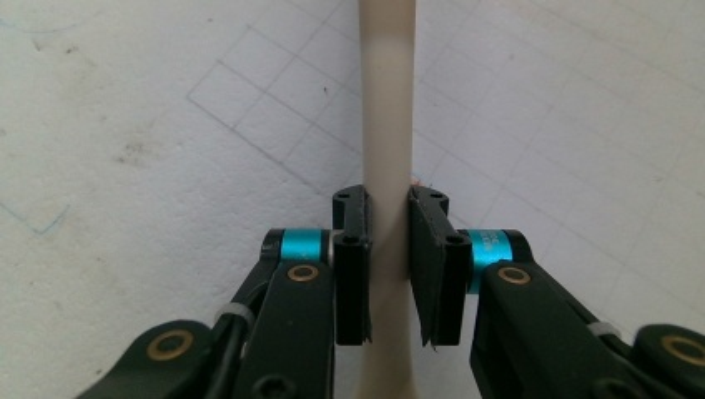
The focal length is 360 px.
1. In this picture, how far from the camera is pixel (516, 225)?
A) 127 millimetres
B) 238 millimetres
A) 127 millimetres
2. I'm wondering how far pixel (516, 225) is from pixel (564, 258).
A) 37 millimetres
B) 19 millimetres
B) 19 millimetres
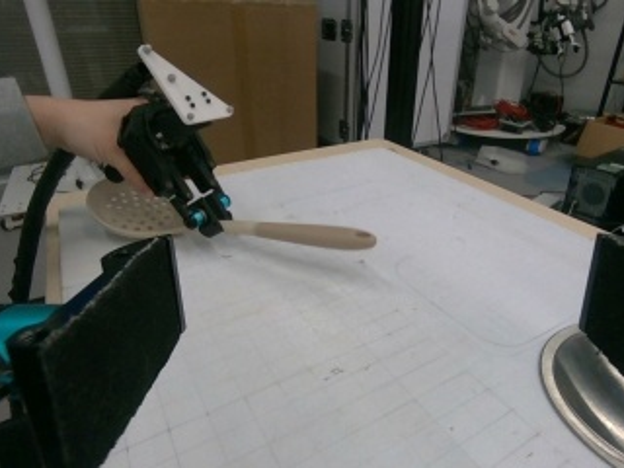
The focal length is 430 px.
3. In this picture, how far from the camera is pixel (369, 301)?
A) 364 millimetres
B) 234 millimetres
A) 364 millimetres
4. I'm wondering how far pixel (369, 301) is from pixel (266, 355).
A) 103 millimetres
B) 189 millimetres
A) 103 millimetres
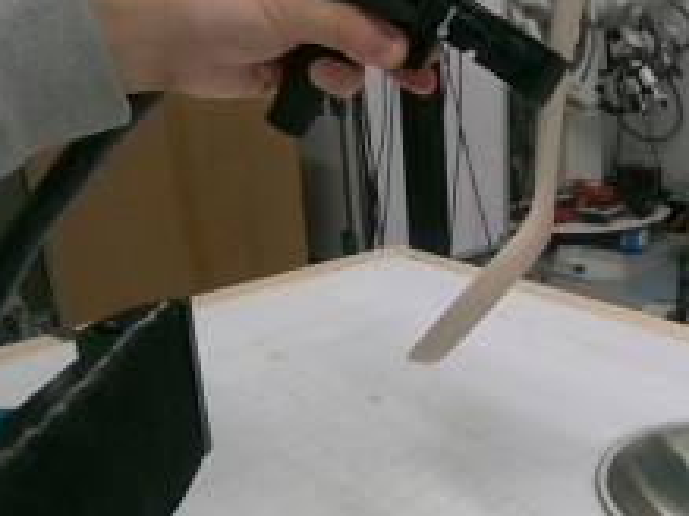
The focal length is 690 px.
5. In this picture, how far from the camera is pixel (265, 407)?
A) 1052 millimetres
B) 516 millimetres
B) 516 millimetres
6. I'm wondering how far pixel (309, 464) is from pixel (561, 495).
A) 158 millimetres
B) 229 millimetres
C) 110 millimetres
A) 158 millimetres
